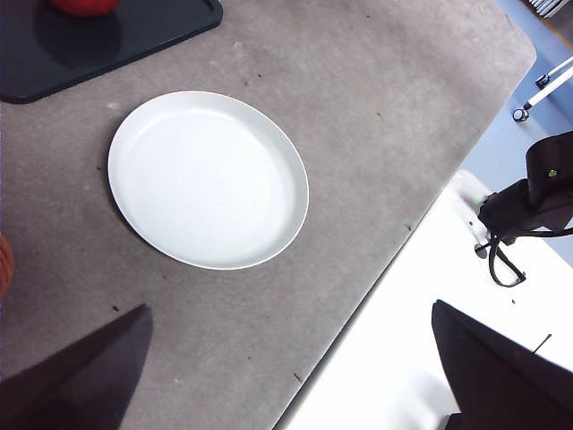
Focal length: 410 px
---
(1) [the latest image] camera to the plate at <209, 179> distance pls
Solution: 0.390 m
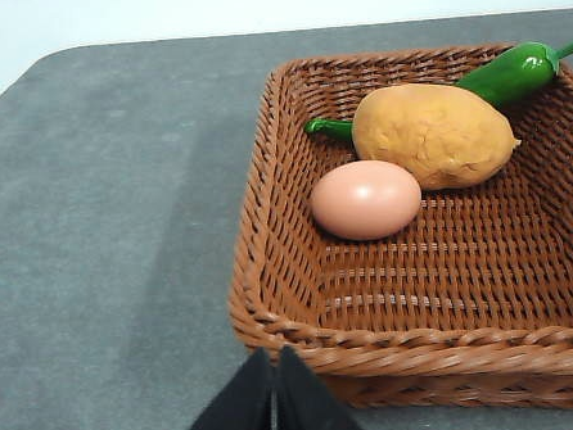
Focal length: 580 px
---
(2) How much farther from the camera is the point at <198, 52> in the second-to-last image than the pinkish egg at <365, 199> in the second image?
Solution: 0.152 m
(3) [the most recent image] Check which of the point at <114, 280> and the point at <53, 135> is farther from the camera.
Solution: the point at <53, 135>
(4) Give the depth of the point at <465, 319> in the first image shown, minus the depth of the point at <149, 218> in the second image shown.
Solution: -0.270 m
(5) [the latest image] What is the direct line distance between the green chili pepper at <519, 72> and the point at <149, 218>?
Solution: 0.250 m
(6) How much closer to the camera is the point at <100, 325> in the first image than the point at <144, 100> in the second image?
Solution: 0.240 m
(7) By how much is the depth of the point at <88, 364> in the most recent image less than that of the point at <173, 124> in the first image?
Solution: 0.121 m
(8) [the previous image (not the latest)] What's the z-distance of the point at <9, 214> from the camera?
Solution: 0.309 m
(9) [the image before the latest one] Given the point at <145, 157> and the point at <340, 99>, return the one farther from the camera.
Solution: the point at <340, 99>
